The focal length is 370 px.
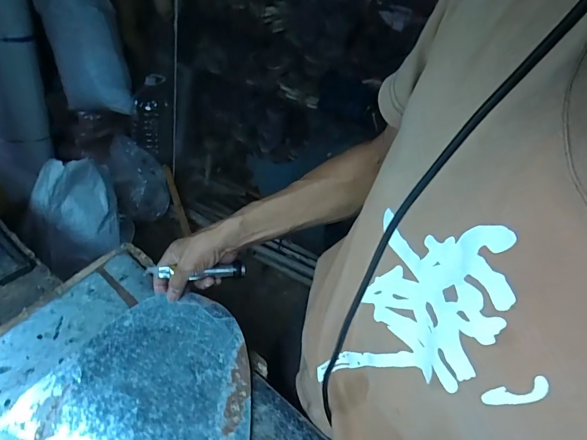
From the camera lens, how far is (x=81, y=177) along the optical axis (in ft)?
3.849

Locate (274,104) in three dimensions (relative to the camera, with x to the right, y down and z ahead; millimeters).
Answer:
(-88, -501, 1590)

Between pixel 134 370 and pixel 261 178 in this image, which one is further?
pixel 261 178

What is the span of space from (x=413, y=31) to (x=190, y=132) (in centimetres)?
106.2

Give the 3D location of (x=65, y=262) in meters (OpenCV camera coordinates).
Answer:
(-0.778, 0.143, 1.182)

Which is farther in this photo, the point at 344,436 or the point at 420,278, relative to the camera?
the point at 344,436

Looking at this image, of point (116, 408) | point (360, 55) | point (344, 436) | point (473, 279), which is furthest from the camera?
point (360, 55)

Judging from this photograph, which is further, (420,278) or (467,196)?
(420,278)

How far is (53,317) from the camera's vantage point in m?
0.489

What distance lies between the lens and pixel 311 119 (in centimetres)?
157.6

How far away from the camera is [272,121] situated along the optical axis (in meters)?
1.649

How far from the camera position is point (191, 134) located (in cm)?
179.7

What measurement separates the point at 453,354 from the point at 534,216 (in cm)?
10.0

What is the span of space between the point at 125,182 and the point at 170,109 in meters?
0.412

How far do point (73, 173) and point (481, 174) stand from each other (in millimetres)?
1250

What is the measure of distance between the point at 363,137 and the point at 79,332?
128.9 cm

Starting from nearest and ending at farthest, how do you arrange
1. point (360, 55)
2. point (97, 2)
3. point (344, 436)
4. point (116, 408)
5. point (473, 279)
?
point (473, 279) → point (344, 436) → point (116, 408) → point (360, 55) → point (97, 2)

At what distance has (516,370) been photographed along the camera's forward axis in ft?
0.672

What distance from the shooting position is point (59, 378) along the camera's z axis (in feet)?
1.400

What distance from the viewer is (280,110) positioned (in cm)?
159.8

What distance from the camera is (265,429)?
439 mm

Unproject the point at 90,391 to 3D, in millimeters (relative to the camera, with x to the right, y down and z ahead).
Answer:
(-246, 207, 424)

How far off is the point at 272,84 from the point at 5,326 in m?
1.291
